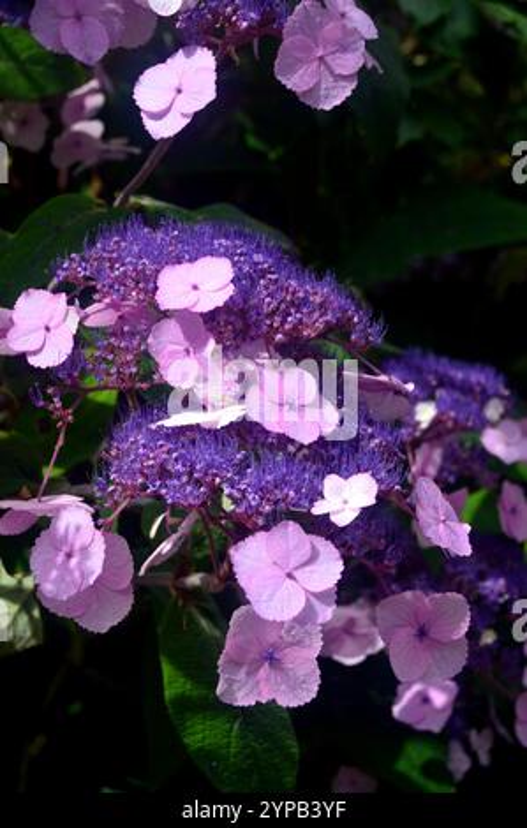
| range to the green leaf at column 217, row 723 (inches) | 25 |
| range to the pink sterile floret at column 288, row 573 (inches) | 23 |
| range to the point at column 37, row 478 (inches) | 26 |
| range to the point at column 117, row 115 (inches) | 32 |
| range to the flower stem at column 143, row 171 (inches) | 27 |
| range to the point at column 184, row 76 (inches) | 25 |
